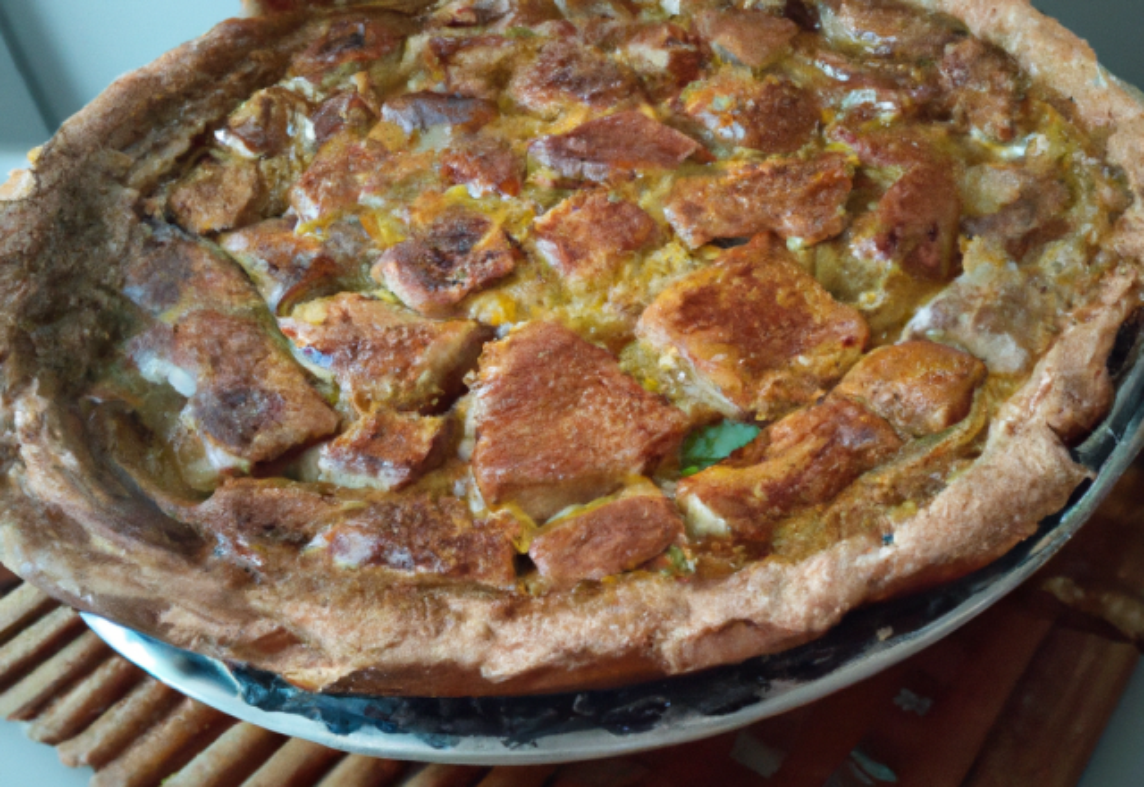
Input: Which is nearer in depth, the point at <871, 111> or the point at <415, 430>?
Output: the point at <415, 430>
Input: What's the distance from my viewpoint to the green basil leaf at <715, 444> (centimetres)? A rough figure will do.
Output: 32 centimeters
Input: In this picture, how far from the camera is the point at <780, 319> (centimetres)? A rough figure will do.
Output: 33 centimeters
Input: Next, the distance between the green basil leaf at <715, 444> and the point at <871, 111>. Give it in centimetres. A rough figure will do.
Output: 12 centimeters
Input: Tell me the distance from the viewpoint to the point at <1135, 659>. Give it in centimetres. A rough figure will do.
Output: 33 centimeters
Input: Could you work out the distance between the point at <1135, 659> and the point at <415, 430> (centimetres)? A rough figure will do.
Output: 18 centimeters
